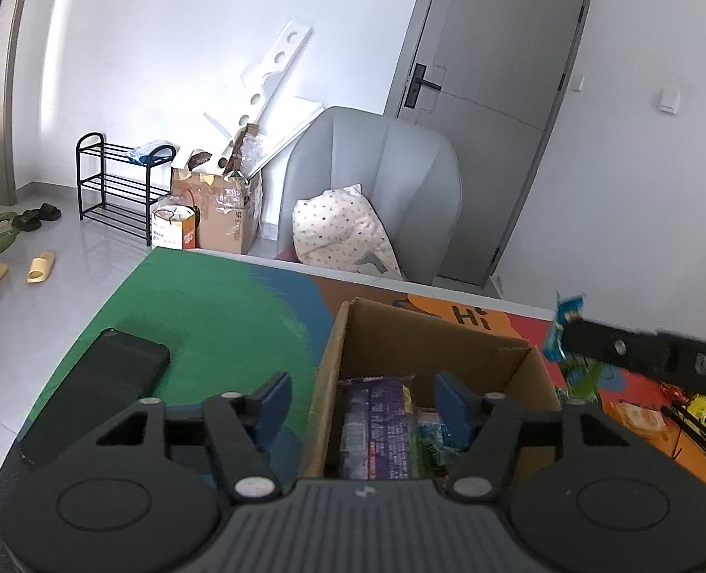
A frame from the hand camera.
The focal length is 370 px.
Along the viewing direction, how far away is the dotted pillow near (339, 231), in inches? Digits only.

35.9

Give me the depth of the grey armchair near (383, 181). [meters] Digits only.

1.002

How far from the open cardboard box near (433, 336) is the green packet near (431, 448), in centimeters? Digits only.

8.3

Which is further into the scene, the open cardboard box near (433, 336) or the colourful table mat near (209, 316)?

colourful table mat

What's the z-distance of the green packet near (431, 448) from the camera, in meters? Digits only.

0.241

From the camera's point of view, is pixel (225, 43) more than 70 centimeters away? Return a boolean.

true

